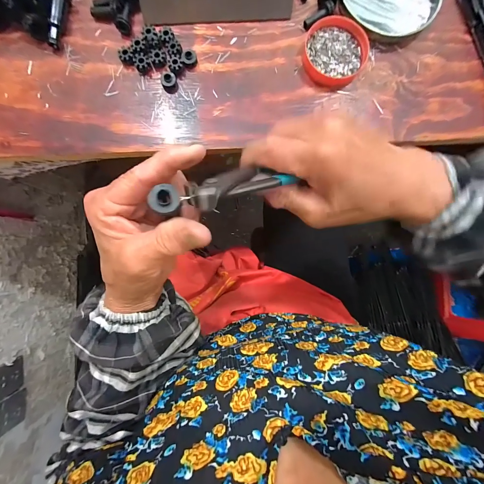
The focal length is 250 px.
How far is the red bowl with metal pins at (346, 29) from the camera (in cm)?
31.0
